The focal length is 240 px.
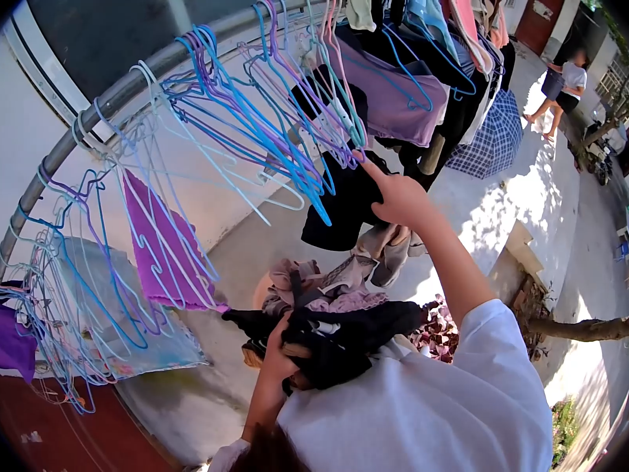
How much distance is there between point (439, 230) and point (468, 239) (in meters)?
1.35

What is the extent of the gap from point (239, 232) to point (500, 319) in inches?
54.45

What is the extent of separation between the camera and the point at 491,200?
1.42 metres

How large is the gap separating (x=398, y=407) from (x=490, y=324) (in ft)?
0.61

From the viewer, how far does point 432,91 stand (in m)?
0.38

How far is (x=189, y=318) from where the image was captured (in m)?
1.29

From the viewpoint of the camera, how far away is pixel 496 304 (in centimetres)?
28.6

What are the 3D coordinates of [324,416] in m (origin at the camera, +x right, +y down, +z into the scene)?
(0.013, 0.225, 0.240)

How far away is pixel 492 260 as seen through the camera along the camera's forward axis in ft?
4.34

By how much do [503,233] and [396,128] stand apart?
144.4 cm

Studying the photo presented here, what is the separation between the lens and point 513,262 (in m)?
1.67

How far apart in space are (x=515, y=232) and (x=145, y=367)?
8.052 feet

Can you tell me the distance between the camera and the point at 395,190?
34.7 centimetres

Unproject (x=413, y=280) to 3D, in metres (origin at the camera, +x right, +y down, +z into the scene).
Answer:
(0.577, 0.261, 1.307)

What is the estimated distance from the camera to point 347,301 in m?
0.45

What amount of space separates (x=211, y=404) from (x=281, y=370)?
3.880 feet

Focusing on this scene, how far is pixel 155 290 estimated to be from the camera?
0.29 meters

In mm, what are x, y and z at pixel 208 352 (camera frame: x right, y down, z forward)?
(-626, 695, 1214)
